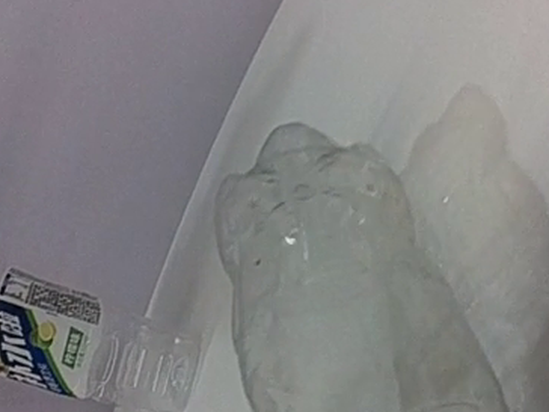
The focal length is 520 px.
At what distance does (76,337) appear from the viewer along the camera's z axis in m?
0.300

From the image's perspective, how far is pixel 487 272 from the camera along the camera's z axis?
0.135m

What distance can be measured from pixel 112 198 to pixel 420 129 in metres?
0.440

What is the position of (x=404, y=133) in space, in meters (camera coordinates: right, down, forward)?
(0.051, -0.029, 0.198)

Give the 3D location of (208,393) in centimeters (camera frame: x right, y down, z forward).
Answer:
(-4.2, 11.2, 29.8)

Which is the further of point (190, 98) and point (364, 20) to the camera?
point (190, 98)

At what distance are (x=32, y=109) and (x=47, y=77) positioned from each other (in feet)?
0.121

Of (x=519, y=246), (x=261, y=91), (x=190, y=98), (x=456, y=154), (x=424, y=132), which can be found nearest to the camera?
(x=519, y=246)

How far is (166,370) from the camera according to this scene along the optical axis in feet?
1.067

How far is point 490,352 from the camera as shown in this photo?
124mm

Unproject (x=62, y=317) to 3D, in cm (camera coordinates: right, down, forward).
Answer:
(-13.4, 6.7, 30.0)

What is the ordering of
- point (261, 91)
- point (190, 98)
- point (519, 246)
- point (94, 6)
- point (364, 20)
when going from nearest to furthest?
point (519, 246) < point (364, 20) < point (261, 91) < point (94, 6) < point (190, 98)

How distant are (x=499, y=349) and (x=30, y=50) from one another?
52.2 centimetres

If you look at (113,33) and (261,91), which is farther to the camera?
(113,33)

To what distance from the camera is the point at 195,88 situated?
548 millimetres

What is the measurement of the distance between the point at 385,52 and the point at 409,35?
1.9cm

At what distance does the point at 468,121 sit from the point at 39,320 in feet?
0.877

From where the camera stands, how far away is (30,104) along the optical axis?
1.651 feet

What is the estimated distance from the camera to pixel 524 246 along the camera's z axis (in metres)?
0.126

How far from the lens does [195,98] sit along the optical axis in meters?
0.552

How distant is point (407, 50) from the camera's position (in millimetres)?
218

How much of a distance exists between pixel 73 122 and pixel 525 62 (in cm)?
48.1

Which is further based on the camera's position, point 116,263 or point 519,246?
point 116,263
